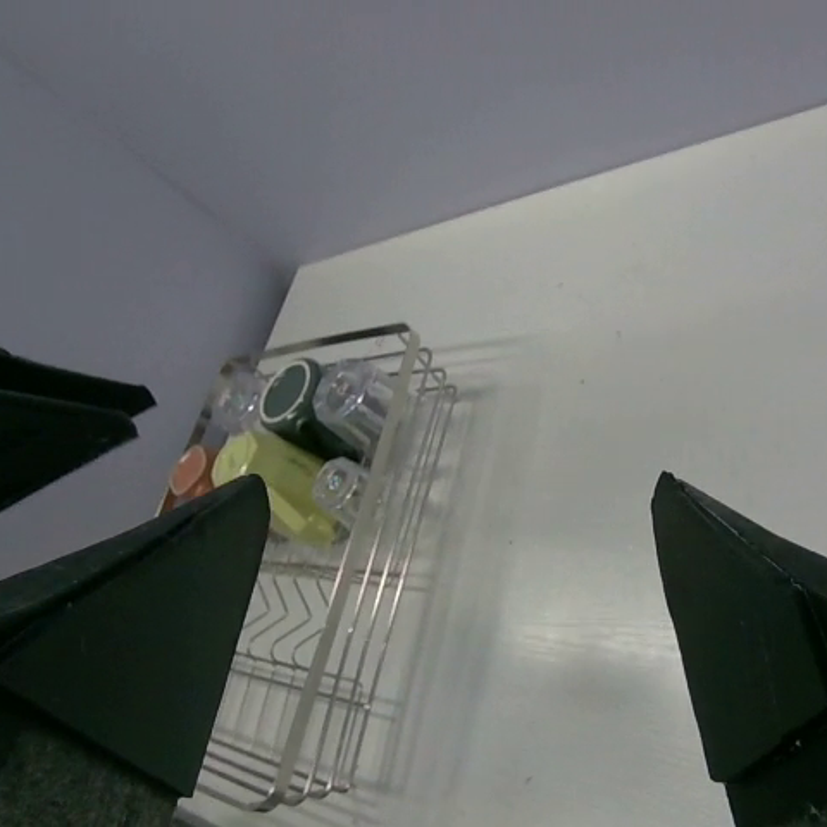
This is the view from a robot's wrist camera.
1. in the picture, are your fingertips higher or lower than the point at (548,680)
higher
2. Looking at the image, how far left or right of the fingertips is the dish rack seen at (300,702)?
left 4.8 in
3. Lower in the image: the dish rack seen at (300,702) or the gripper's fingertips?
the dish rack seen at (300,702)
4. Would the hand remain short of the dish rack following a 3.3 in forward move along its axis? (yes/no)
no
